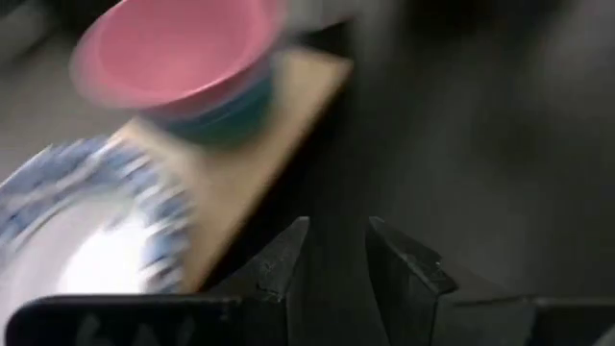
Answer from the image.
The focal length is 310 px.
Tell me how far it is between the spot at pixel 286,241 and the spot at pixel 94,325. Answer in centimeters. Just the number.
5.1

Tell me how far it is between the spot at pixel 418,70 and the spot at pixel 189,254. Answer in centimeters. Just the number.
30.9

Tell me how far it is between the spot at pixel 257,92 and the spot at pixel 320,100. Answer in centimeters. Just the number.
8.7

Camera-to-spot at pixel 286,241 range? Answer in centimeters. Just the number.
8.4

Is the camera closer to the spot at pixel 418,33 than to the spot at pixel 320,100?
No

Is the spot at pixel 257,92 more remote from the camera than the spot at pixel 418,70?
No

